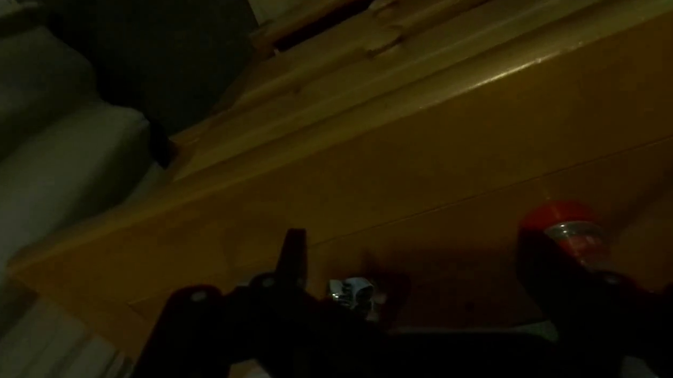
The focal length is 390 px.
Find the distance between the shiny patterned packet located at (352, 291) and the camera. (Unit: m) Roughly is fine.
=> 0.32
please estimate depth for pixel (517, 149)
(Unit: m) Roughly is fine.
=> 0.26
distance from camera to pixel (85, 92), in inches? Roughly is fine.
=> 42
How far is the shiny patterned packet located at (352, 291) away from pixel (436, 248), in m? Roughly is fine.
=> 0.08
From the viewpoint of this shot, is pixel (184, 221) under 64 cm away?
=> Yes.
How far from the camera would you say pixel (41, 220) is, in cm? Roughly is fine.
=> 84
